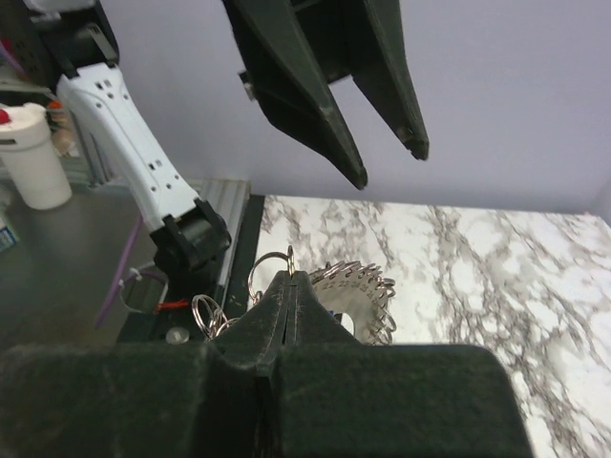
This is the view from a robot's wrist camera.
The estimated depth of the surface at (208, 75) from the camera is 640 mm.
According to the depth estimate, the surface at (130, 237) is 636 mm from the camera.
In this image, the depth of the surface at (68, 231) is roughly 635 mm.
